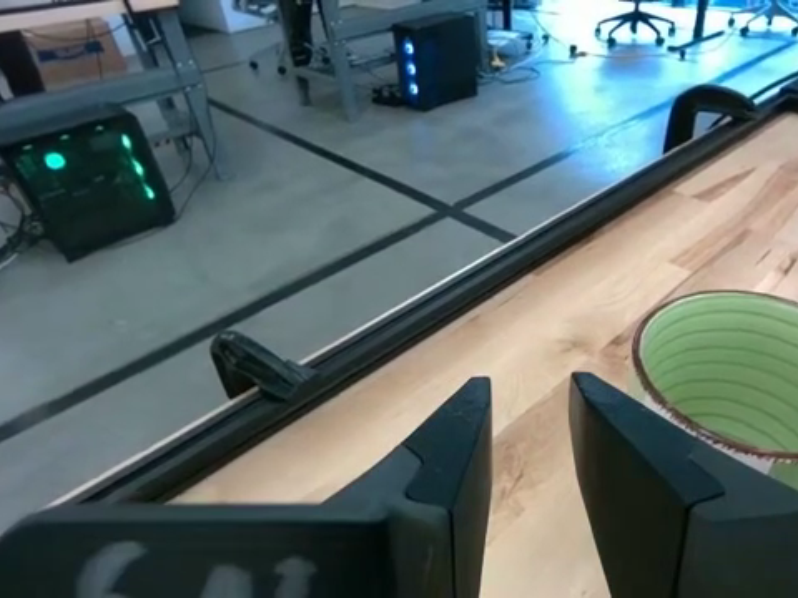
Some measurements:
gripper translation to the black frame rail at pixel (160, 474): 0.177 m to the left, 0.124 m down, 0.135 m forward.
the green mug at pixel (762, 376) along-axis offset from the gripper tips: 0.112 m.
gripper lateral delta to the green mug at pixel (762, 376): 0.113 m to the right.
